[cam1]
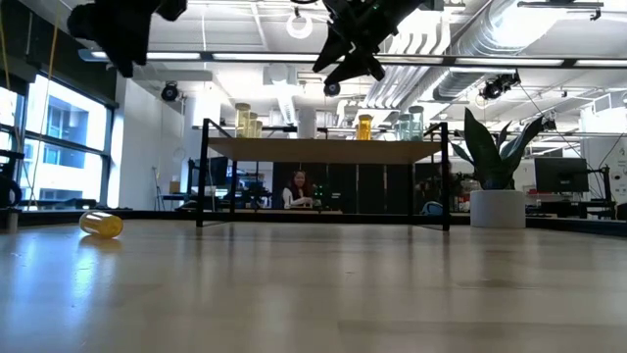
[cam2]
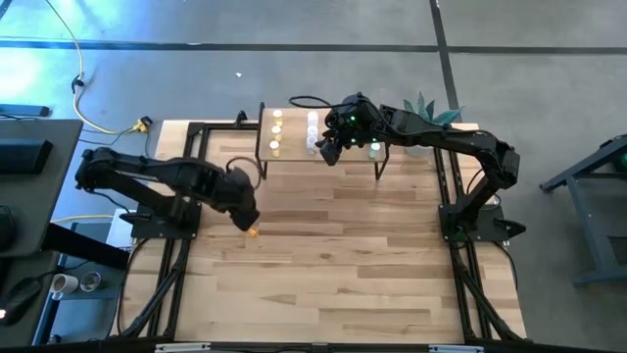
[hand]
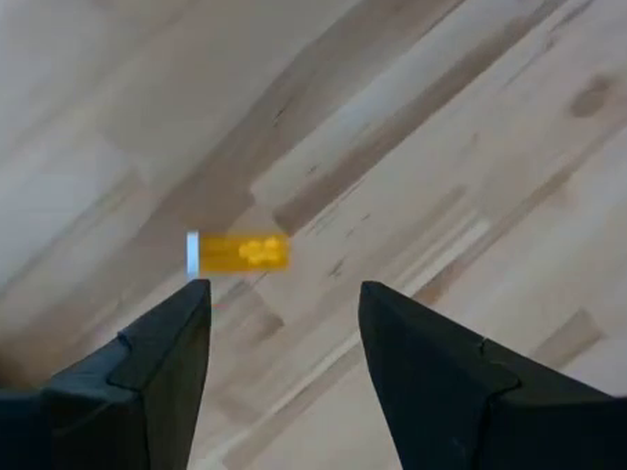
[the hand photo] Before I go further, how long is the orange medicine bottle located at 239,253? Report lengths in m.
~0.067 metres

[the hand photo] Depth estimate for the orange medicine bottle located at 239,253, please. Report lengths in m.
~0.294 metres

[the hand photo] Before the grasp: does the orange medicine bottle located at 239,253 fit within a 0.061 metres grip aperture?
Yes

